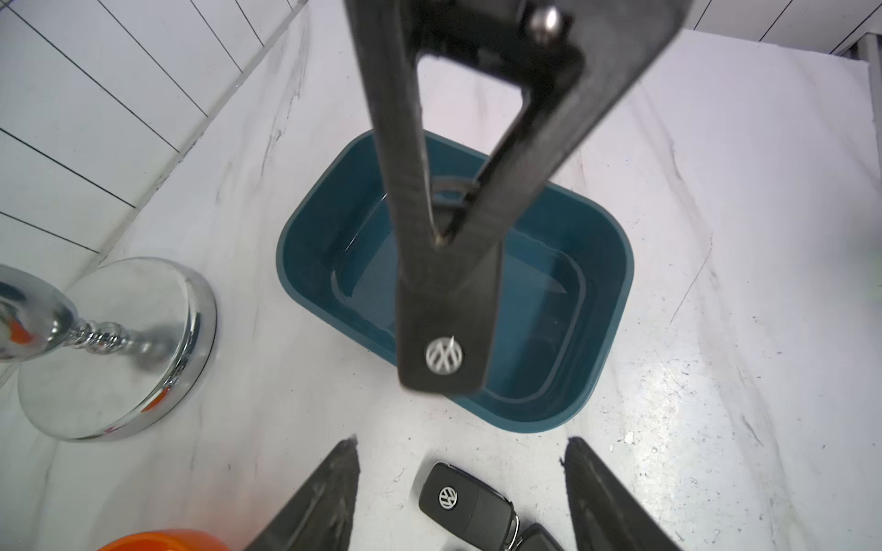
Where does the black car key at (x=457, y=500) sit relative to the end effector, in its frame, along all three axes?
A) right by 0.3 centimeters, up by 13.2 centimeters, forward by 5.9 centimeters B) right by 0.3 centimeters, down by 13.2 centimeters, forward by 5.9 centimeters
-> B)
